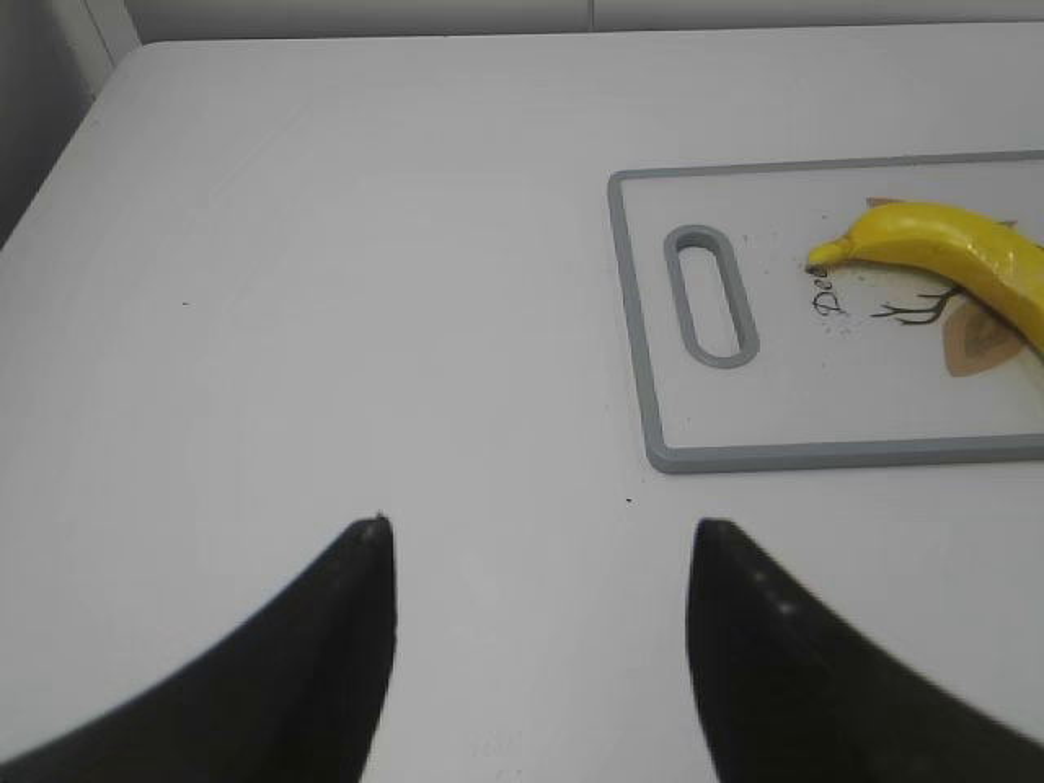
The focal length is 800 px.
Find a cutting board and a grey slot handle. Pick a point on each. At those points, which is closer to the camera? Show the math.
Cutting board: pixel (774, 366), depth: about 42.2 cm
Grey slot handle: pixel (687, 237), depth: about 48.8 cm
Depths: 42.2 < 48.8
Closer: cutting board
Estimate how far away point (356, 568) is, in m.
0.10
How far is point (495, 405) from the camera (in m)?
0.41
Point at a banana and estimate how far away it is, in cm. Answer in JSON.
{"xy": [955, 243], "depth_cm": 43.6}
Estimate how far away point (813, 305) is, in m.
0.45
